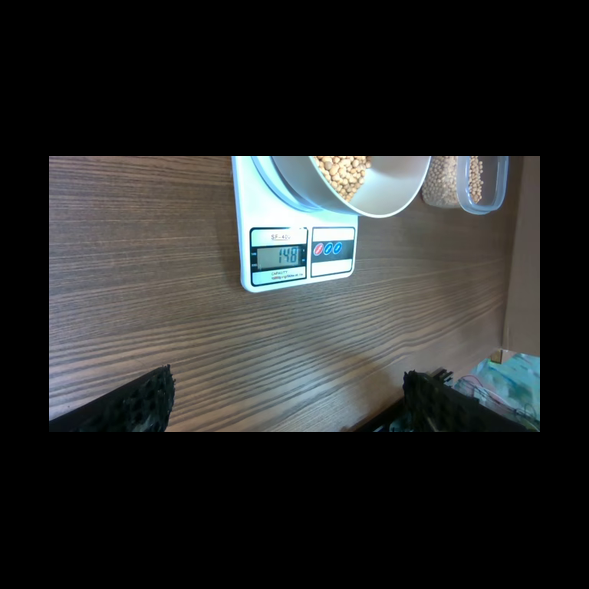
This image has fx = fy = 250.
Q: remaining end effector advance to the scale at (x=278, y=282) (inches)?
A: Approx. 6.4 inches.
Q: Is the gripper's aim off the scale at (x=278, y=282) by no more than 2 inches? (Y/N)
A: Y.
